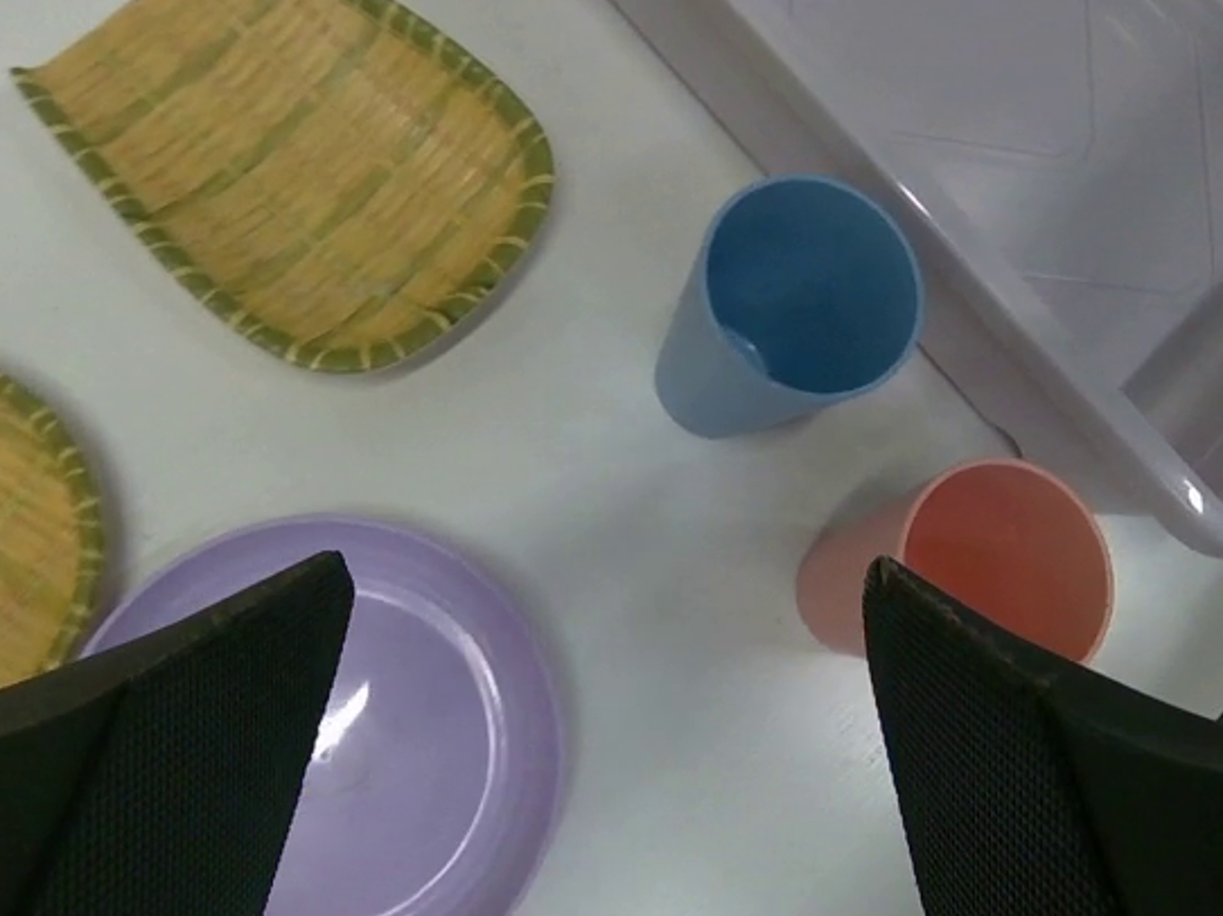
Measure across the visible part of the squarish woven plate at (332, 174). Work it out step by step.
Actual size ≈ 16.2 cm
Edges: (162, 263), (427, 25)
Size in pixels = √((427 - 162)² + (263 - 25)²) = 356 px
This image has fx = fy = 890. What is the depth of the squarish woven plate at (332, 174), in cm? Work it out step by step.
Depth = focal length · actual size / size in pixels = 890 · 16.2 / 356 = 40.5 cm
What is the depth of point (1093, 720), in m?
0.080
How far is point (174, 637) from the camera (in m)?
0.104
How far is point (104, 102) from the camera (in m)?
0.380
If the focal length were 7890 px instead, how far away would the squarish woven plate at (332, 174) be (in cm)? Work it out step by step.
Depth = focal length · actual size / size in pixels = 7890 · 16.2 / 356 = 359.0 cm
